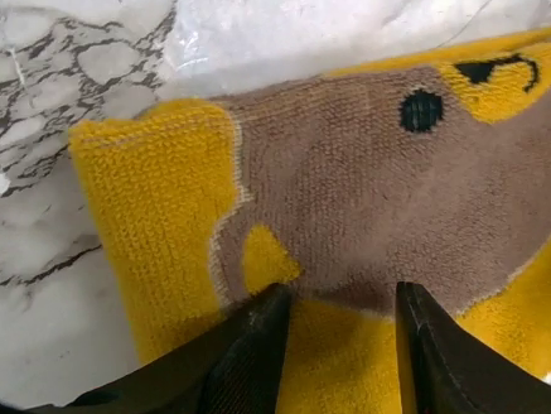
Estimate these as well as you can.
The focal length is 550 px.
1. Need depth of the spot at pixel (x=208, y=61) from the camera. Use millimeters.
138 millimeters
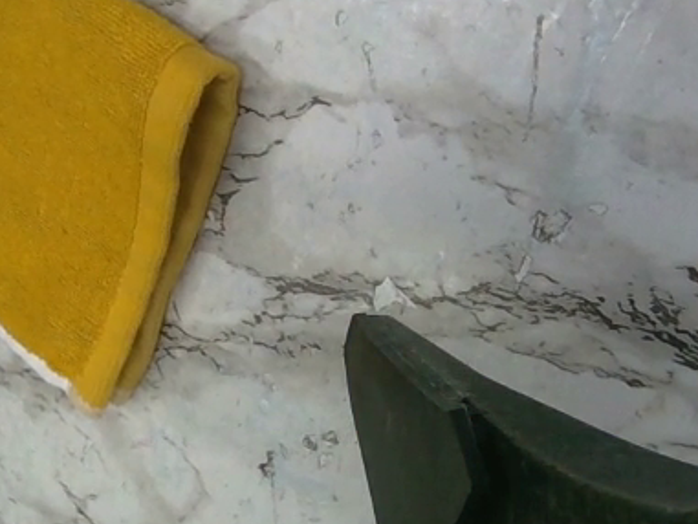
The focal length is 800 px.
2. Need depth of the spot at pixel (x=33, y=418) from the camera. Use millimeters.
280 millimeters
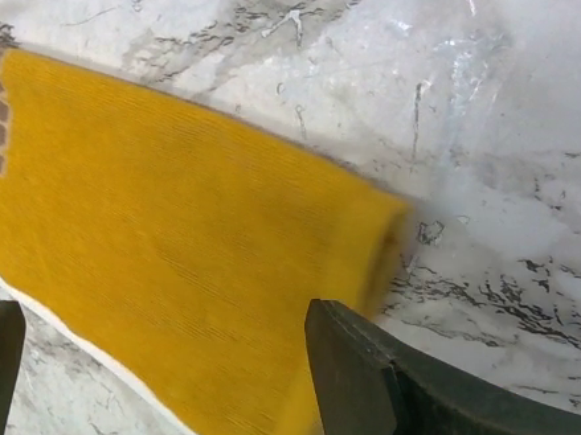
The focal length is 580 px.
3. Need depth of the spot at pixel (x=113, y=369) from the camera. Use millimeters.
260 millimeters
